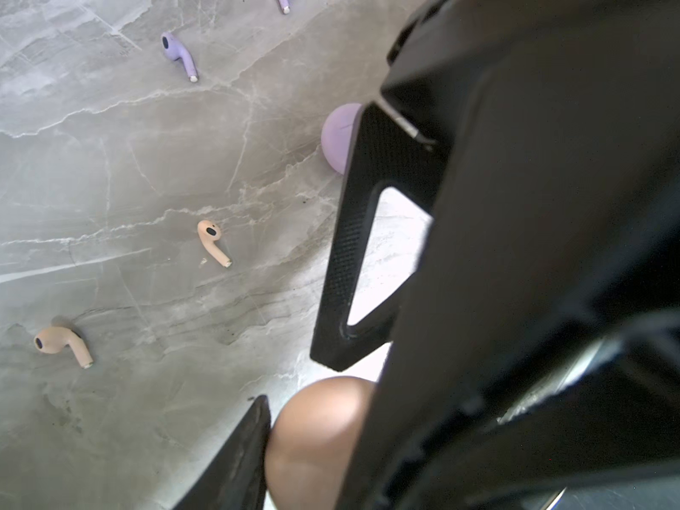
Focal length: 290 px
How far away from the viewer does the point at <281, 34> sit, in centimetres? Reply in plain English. In this image, the depth of the point at <281, 34> is roughly 22.5 cm.
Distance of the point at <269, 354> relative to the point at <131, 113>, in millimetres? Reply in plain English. Straight-line distance, the point at <131, 113> to the point at <269, 354>: 188 mm.
